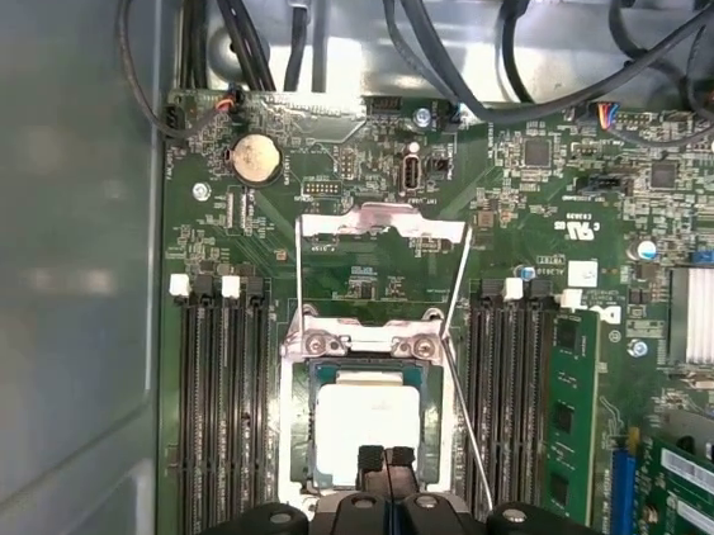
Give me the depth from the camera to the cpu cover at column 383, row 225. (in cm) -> About 21.8 centimeters
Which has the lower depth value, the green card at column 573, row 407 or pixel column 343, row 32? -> The green card at column 573, row 407
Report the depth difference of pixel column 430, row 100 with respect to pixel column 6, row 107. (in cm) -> About 10.6 centimeters
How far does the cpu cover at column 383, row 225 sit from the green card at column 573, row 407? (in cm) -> About 10.7 centimeters
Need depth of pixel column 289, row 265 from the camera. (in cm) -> About 21.8 centimeters
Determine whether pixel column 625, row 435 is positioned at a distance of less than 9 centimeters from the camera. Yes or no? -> No
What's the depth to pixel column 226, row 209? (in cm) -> About 21.8 centimeters
